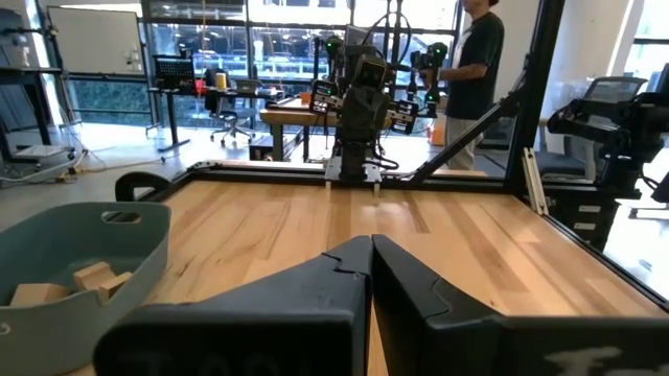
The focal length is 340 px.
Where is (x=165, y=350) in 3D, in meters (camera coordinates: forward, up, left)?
(0.036, -0.017, 0.018)

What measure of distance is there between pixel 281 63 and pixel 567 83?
336.2cm

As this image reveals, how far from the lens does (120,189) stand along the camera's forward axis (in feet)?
2.120

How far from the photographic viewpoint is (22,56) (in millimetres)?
3396

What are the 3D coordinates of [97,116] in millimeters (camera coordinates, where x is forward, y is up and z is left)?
(4603, 1031, 3294)

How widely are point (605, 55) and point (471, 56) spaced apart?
8.472 feet

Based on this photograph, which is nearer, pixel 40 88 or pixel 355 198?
pixel 355 198

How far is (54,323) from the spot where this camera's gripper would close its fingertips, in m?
0.273

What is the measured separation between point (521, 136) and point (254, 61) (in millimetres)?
4152

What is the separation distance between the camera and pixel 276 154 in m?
2.229

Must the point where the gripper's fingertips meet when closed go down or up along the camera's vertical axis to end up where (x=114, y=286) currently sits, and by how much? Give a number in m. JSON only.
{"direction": "down", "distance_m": 0.077}

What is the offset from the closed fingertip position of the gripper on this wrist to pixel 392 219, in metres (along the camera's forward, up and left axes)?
(0.493, -0.031, -0.087)

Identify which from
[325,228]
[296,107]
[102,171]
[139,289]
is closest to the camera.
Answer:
[139,289]

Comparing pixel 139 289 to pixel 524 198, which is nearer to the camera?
pixel 139 289

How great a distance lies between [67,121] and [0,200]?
202.3 centimetres

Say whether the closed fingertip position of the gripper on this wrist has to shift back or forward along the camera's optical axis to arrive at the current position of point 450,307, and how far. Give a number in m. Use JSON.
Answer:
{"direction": "back", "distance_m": 0.048}

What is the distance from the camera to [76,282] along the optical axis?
35.3cm

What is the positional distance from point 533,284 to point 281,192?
48.1 centimetres

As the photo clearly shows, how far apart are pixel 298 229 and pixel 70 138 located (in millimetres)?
4837

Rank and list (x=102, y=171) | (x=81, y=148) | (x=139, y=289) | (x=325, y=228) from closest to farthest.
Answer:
(x=139, y=289) → (x=325, y=228) → (x=102, y=171) → (x=81, y=148)

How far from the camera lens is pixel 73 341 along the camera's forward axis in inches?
10.43

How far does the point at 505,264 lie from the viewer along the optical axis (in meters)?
0.473

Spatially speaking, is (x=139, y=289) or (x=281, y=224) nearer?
(x=139, y=289)

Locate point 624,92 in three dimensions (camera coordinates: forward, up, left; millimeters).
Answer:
(2230, 660, -1907)

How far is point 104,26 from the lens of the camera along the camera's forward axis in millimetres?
4225

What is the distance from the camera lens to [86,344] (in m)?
0.274

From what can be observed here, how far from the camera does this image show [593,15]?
357.5 centimetres
